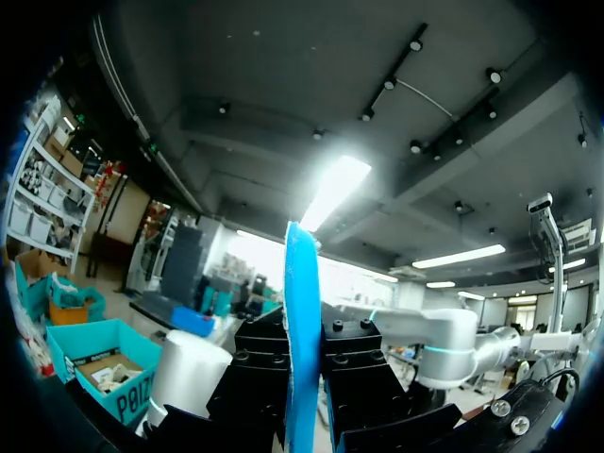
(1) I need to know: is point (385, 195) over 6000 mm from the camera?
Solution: No
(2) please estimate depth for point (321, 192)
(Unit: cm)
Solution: Approx. 217.2 cm
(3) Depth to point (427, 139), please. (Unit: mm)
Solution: Approx. 1727 mm
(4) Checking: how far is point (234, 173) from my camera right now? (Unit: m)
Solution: Approx. 3.460 m
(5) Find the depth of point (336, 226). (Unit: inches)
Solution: Approx. 164.1 in
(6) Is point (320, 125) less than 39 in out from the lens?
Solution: No
